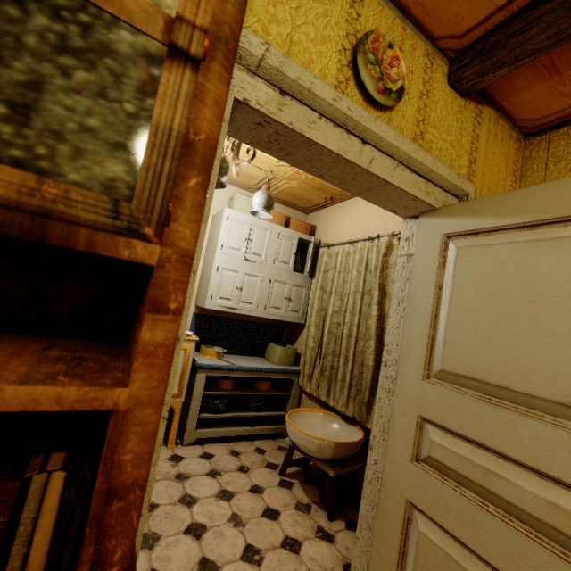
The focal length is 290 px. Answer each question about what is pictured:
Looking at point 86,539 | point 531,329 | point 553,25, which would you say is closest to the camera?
point 86,539

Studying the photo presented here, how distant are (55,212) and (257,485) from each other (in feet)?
8.89

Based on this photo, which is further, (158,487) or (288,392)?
(288,392)

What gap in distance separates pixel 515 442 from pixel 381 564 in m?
0.88

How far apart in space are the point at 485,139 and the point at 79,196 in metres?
2.10

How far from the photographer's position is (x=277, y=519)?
2.05 meters

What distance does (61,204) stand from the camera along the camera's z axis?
0.35 metres

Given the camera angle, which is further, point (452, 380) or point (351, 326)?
point (351, 326)

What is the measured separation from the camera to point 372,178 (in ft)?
4.08

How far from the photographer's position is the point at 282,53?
36.5 inches

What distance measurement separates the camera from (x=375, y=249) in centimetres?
275

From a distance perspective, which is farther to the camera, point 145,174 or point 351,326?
point 351,326

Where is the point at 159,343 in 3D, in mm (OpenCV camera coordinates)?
(-180, 82, 407)

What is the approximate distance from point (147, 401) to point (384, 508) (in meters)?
1.45

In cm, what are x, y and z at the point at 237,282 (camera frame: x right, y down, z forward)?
(-53, -3, 316)

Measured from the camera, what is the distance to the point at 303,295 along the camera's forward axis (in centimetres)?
363

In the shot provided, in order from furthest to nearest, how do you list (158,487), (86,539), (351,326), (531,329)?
(351,326), (158,487), (531,329), (86,539)

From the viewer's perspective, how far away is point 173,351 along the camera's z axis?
1.43 feet

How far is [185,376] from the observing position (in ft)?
9.08

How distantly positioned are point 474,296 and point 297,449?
6.58 feet

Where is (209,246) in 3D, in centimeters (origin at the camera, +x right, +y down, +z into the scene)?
(-91, -46, 339)

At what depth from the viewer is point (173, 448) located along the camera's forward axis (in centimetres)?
273

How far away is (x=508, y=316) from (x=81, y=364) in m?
1.31
